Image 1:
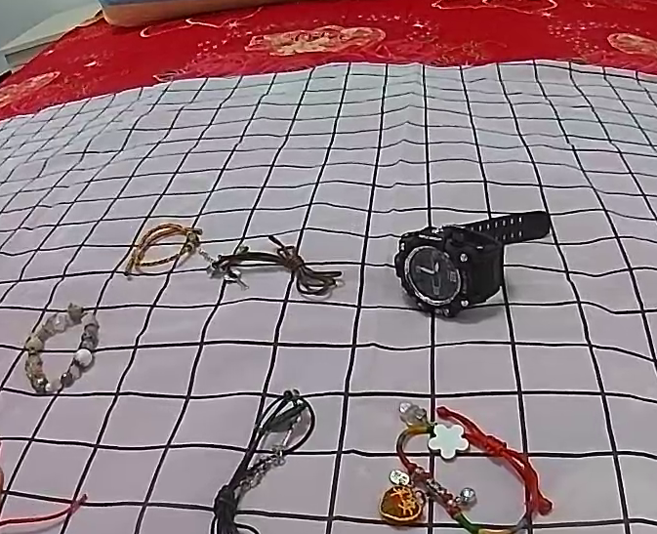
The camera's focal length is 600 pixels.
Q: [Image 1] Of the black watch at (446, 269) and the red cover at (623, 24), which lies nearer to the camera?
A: The black watch.
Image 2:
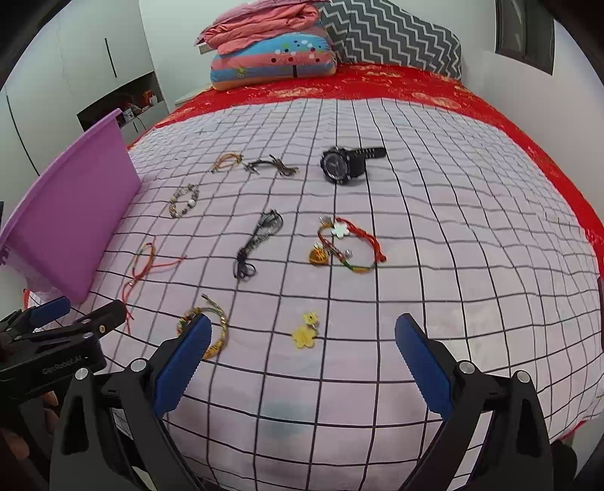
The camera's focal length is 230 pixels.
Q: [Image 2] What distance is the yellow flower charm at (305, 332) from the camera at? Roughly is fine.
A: 199 millimetres.
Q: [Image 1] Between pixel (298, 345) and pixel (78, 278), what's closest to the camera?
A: Pixel (298, 345).
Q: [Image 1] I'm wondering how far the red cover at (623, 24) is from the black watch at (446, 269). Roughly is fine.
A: 906 millimetres.
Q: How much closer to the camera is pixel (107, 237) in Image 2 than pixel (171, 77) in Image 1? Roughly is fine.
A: 552 millimetres.
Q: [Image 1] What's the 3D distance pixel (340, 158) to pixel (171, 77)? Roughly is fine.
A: 426 millimetres.
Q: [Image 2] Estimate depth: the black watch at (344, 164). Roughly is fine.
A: 305 millimetres.
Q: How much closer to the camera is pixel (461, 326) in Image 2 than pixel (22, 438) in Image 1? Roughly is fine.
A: 142 millimetres.
